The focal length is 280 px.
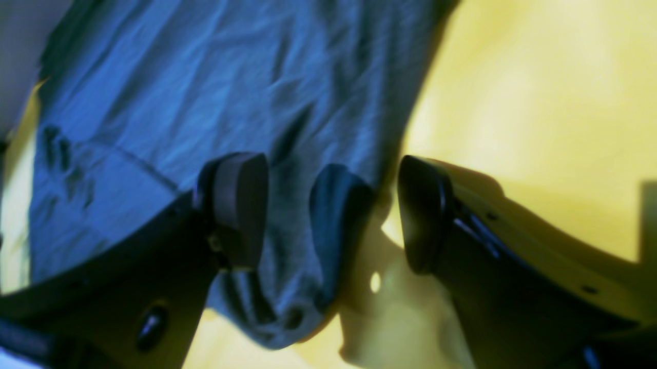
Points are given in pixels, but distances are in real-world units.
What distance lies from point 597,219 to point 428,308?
2.29 inches

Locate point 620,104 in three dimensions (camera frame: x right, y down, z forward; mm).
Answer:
(83, -23, 79)

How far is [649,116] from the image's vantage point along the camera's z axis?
0.07 metres

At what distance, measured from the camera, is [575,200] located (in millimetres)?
82

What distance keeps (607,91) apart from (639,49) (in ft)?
0.05

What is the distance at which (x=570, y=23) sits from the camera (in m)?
0.09

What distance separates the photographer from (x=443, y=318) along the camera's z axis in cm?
9.9

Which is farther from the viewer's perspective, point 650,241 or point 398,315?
point 398,315

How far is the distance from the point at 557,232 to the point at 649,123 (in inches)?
1.47

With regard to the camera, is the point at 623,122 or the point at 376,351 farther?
the point at 376,351

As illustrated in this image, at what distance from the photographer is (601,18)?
84mm

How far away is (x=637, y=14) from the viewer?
0.08m

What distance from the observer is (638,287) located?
7.4cm

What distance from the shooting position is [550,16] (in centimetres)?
9.1

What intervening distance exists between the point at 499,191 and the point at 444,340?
5.5 cm

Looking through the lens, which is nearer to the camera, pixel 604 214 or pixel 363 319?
pixel 604 214

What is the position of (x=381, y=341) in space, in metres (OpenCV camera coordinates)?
(0.020, 0.060, 0.109)

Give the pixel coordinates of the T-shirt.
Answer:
(205, 102)
